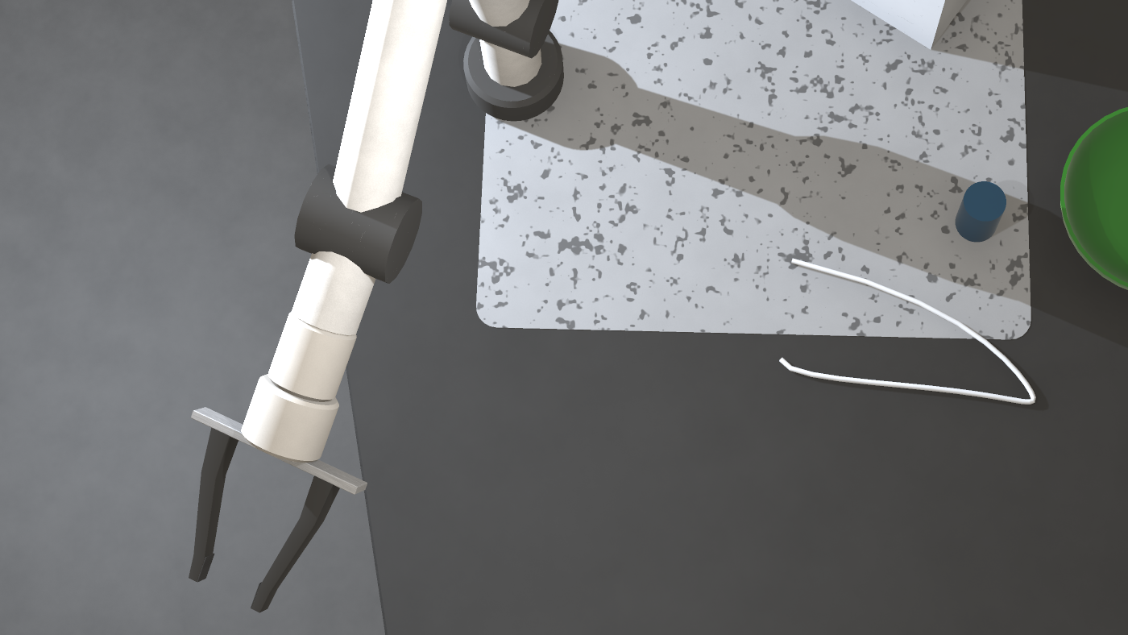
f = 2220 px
<question>Looking at this photo, what's the depth of the cylinder at column 980, row 211 in metres? Return JSON.</question>
<answer>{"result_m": 1.68}</answer>
<question>Looking at this photo, what's the depth of pixel column 209, row 584 in metres? Return JSON.</question>
<answer>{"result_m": 2.60}</answer>
<question>Looking at this photo, what's the depth of pixel column 353, row 499 in metres? Return JSON.</question>
<answer>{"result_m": 2.63}</answer>
<question>Looking at this photo, what's the depth of pixel column 903, row 498 in metres? Return JSON.</question>
<answer>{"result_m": 1.67}</answer>
<question>Looking at this photo, what's the depth of pixel column 1075, row 256 in metres? Return JSON.</question>
<answer>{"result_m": 1.72}</answer>
<question>Looking at this photo, what's the depth of pixel column 256, row 422 in metres? Return JSON.</question>
<answer>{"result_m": 1.47}</answer>
